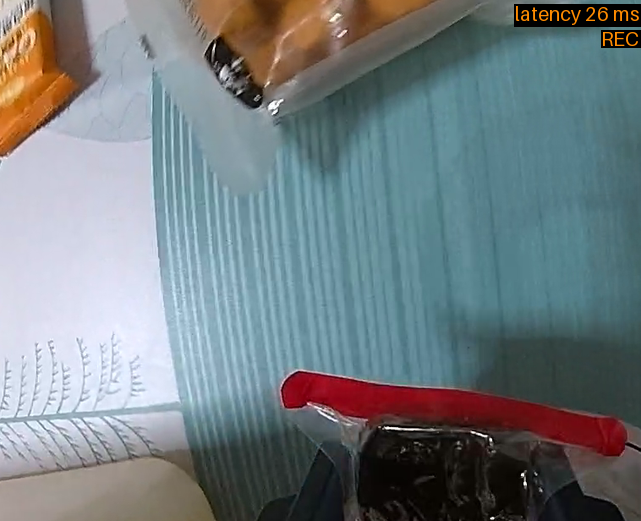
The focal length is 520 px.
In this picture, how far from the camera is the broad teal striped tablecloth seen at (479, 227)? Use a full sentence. In this image, the depth of the broad teal striped tablecloth seen at (479, 227) is roughly 16.7 cm.
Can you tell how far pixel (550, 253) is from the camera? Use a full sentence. Pixel (550, 253) has a depth from the camera of 16.2 cm.
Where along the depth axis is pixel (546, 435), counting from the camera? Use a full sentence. Pixel (546, 435) has a depth from the camera of 9.9 cm.
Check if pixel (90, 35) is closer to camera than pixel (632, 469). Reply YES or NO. NO
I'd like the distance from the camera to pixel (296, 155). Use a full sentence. Relative to the camera, pixel (296, 155) sits at a depth of 17.9 cm.
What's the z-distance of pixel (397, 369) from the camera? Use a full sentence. The estimated depth of pixel (397, 369) from the camera is 17.2 cm.
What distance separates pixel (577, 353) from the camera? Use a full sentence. The camera's distance to pixel (577, 353) comes out to 16.0 cm.
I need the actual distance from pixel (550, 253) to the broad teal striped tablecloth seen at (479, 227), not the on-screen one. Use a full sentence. The broad teal striped tablecloth seen at (479, 227) lies at a distance from pixel (550, 253) of about 2.6 cm.
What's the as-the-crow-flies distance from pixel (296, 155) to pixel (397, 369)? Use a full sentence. Pixel (296, 155) and pixel (397, 369) sit about 8.1 cm from each other.
